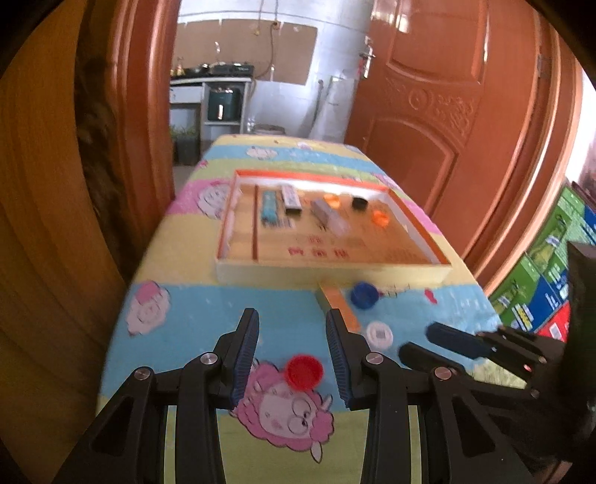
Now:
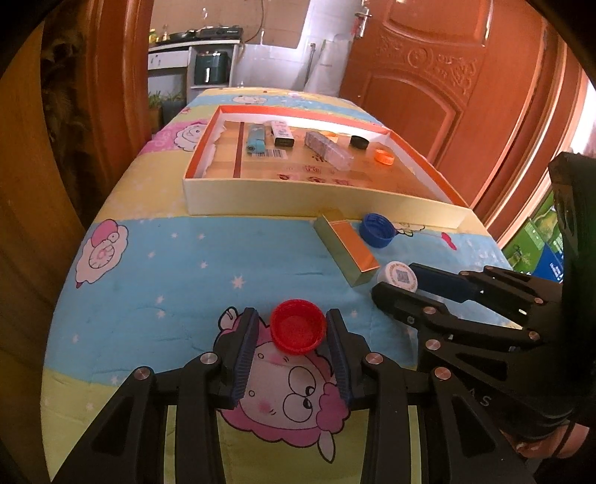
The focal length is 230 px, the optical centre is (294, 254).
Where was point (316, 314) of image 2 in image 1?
[316, 365]
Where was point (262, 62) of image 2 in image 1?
[273, 99]
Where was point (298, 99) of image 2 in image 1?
[306, 150]
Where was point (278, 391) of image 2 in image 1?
[285, 414]
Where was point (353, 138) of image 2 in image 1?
[354, 199]
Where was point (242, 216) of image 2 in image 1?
[260, 287]
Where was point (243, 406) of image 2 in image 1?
[261, 423]
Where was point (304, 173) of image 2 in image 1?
[309, 245]
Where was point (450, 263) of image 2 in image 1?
[428, 318]
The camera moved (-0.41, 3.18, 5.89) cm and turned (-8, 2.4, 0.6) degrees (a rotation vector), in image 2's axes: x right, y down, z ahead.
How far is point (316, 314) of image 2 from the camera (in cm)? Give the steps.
In image 1: (316, 365)
Lens distortion: too large to triangulate
Depth by eye ≈ 12.8 cm
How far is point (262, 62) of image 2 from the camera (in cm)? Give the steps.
In image 1: (273, 99)
Lens distortion: too large to triangulate
Depth by eye ≈ 152.7 cm
